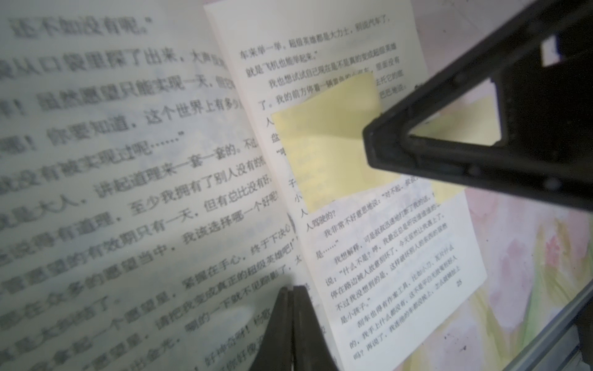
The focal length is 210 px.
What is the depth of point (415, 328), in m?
0.135
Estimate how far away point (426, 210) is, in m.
0.136
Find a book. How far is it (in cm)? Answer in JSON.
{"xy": [159, 229], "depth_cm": 7.5}
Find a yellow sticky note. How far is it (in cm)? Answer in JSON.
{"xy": [320, 126], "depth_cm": 10.7}
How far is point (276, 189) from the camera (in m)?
0.100
